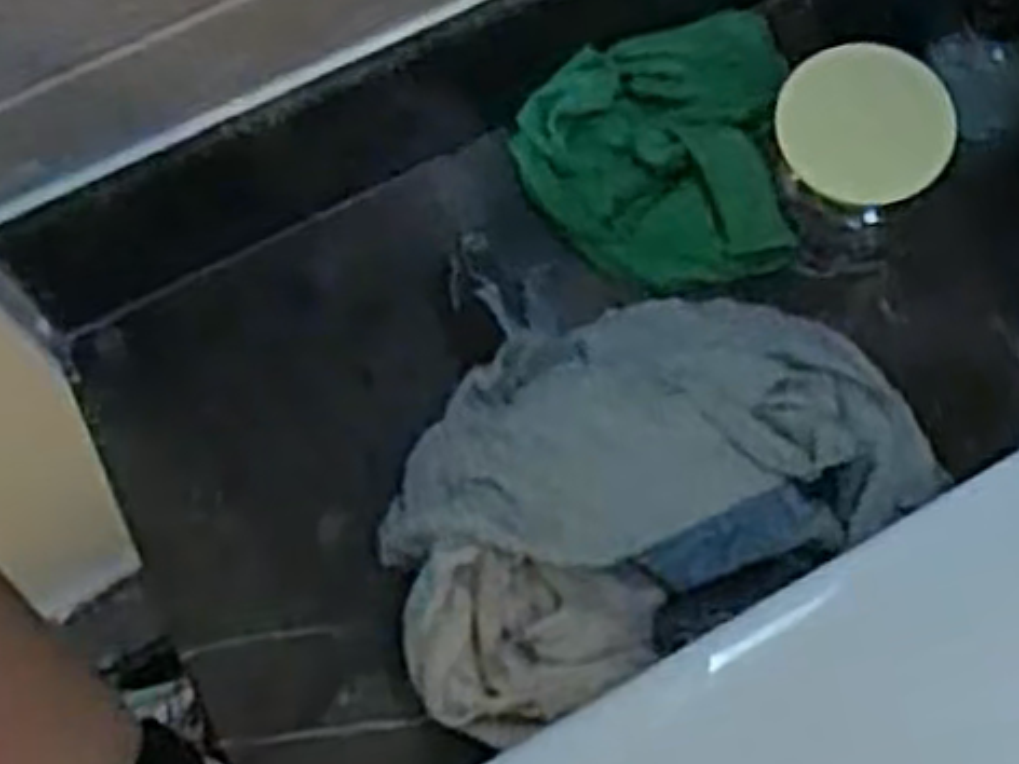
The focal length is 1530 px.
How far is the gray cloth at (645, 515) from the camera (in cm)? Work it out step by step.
Endpoints: (409, 680), (897, 389)
Real size ≈ 25.8 cm
Size in the image = √((897 - 409)² + (680 - 389)²) = 568 px
Depth = focal length × real size / size in the image = 1530 × 25.8 / 568 = 69.5 cm
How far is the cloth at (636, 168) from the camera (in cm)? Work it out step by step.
Endpoints: (507, 146), (771, 146)
Real size ≈ 13.6 cm
Size in the image = 771 - 507 = 264 px
Depth = focal length × real size / size in the image = 1530 × 13.6 / 264 = 78.8 cm
